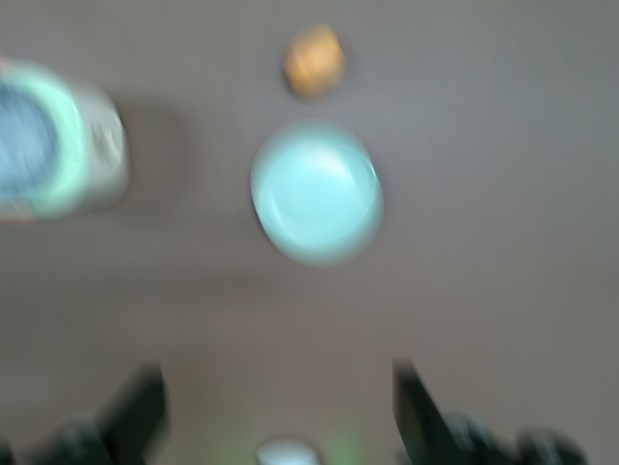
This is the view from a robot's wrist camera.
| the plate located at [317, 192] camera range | 25 inches |
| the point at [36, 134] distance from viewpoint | 17 inches |
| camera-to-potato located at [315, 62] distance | 22 inches |
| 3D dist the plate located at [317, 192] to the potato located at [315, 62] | 8 inches |
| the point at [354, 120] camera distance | 24 inches |
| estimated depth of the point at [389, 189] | 25 inches |
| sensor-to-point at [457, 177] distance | 25 inches |
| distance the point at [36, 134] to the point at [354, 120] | 17 inches |
